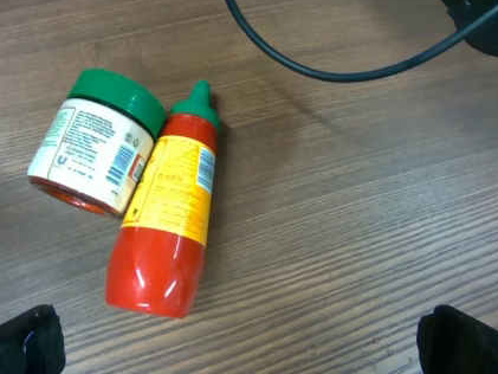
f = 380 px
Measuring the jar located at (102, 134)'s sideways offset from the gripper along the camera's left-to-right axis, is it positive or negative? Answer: Negative.
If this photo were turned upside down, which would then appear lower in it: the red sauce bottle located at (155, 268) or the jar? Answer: The jar.
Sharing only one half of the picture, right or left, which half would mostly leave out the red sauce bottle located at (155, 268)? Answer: Right.
